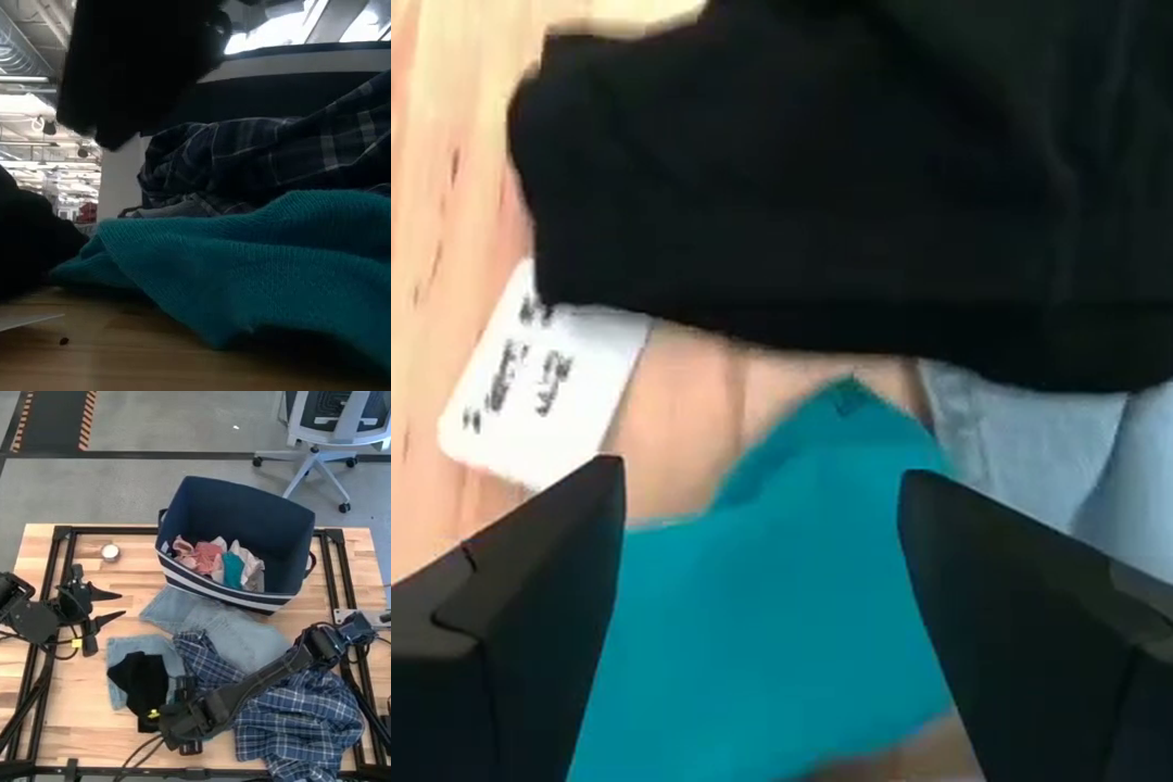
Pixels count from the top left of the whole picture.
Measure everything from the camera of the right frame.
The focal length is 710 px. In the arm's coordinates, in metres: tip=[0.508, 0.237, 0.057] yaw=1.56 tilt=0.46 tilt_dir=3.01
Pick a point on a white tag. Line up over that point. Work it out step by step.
White tag: pixel (546, 380)
Spot straight below the gripper: (729, 499)
Error right in the image ≈ -0.041 m
Error up in the image ≈ 0.027 m
Image right, in the arm's axes = (cos(yaw), sin(yaw)) = (cos(1.56), sin(1.56)) = (0.011, 1.000)
Image up, in the arm's axes = (-sin(yaw), cos(yaw)) = (-1.000, 0.011)
Move = error right × image right + error up × image up = -0.041 × (0.011, 1.000) + 0.027 × (-1.000, 0.011) = (-0.027, -0.041) m
Goal = tip + move = (0.508, 0.237) + (-0.027, -0.041) = (0.481, 0.196) m
Length of the move = √((-0.027)² + (-0.041)²) = 0.049 m
Lined up before moving (within 0.02 m)? 0.049 ≥ 0.02, so no
